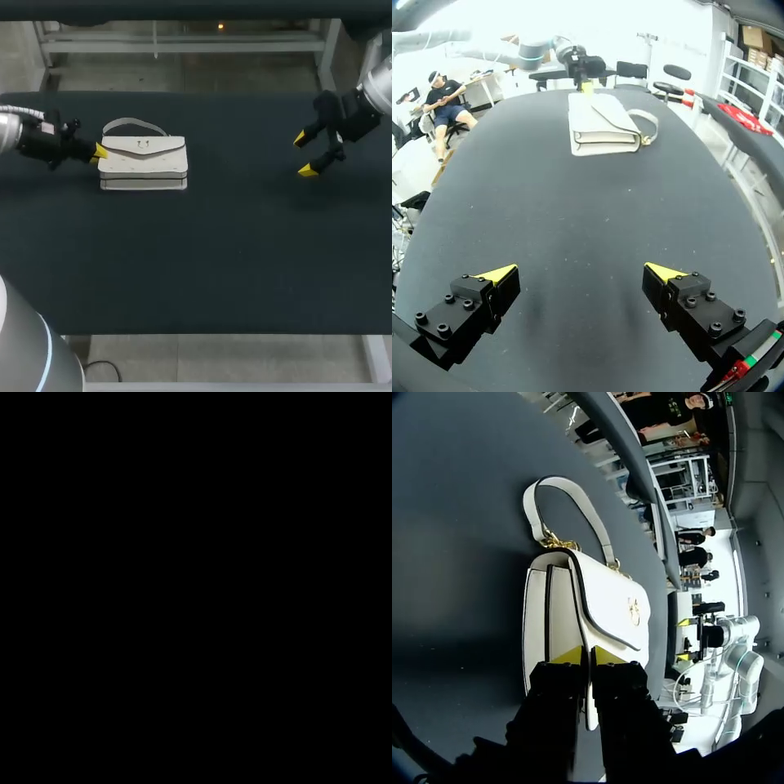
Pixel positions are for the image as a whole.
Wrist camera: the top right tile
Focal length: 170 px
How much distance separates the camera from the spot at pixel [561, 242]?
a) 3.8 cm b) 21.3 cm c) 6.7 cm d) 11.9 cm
b

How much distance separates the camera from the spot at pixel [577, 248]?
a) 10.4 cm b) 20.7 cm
b

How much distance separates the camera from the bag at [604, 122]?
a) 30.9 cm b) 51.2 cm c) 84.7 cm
a

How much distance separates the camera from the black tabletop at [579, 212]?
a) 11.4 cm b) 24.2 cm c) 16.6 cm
b

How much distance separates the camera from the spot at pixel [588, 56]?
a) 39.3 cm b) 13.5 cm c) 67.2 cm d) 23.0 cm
a

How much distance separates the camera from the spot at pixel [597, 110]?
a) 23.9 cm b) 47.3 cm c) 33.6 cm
c

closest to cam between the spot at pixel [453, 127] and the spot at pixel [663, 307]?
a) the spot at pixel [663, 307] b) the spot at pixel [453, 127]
a

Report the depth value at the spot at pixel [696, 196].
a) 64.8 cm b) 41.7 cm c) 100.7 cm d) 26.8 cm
d

